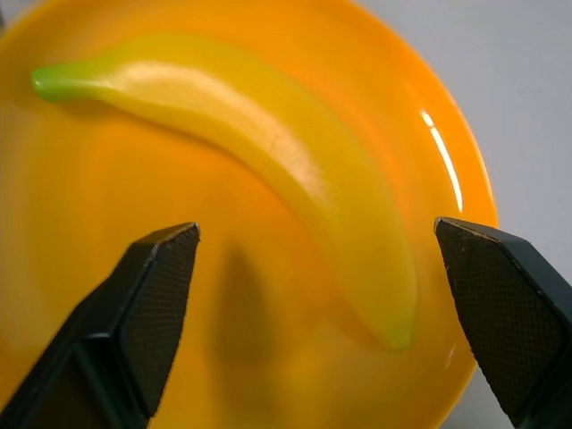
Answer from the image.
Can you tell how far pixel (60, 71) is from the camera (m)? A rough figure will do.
0.11 metres
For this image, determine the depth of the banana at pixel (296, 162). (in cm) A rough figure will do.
12 centimetres
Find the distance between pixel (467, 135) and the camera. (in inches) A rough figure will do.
6 inches
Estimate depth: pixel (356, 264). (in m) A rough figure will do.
0.12 metres
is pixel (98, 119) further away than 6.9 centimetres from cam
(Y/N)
Y
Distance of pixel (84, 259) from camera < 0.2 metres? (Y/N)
Y
